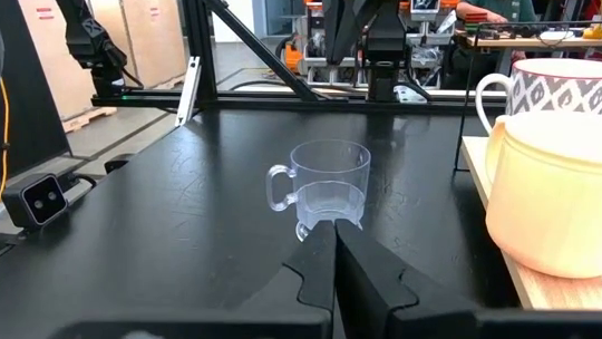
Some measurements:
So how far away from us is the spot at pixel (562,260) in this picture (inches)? From the viewpoint of this photo, the spot at pixel (562,260) is 8.2 in away.
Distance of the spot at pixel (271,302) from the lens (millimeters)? Seen from the camera, the spot at pixel (271,302) lies at a depth of 61 mm.
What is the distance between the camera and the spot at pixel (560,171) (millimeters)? The spot at pixel (560,171) appears at a camera distance of 190 mm.
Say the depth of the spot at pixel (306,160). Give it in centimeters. The distance between the lens and the spot at pixel (306,160) is 32.6 cm.
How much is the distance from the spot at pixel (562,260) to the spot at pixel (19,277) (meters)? Measured point to point, the spot at pixel (562,260) and the spot at pixel (19,277) are 0.391 m apart.
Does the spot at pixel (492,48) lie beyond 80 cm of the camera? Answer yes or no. Yes.
